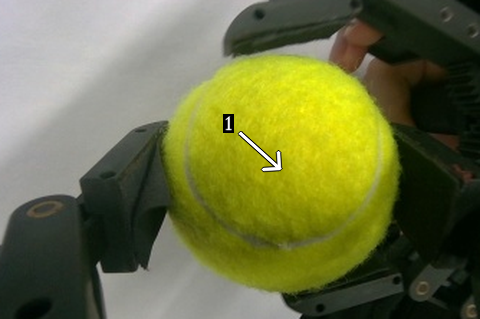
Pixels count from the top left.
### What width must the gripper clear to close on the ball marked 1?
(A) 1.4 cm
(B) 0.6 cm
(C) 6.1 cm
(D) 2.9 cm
C

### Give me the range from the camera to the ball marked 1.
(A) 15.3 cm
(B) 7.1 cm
B

